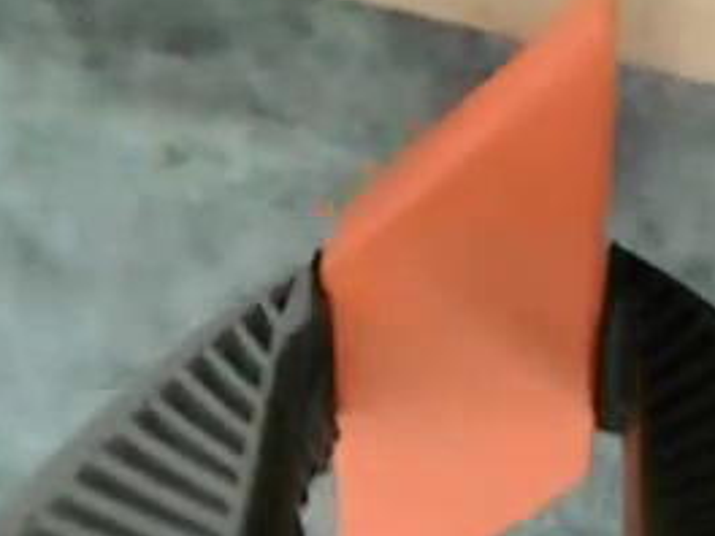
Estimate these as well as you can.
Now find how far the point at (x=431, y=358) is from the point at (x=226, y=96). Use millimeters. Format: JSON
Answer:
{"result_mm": 34}
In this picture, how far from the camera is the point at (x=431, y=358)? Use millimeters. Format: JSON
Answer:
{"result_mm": 121}
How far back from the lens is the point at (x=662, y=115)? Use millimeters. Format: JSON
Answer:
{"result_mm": 122}
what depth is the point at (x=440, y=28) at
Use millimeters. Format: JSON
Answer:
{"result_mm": 118}
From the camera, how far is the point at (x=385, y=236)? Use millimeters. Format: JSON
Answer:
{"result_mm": 112}
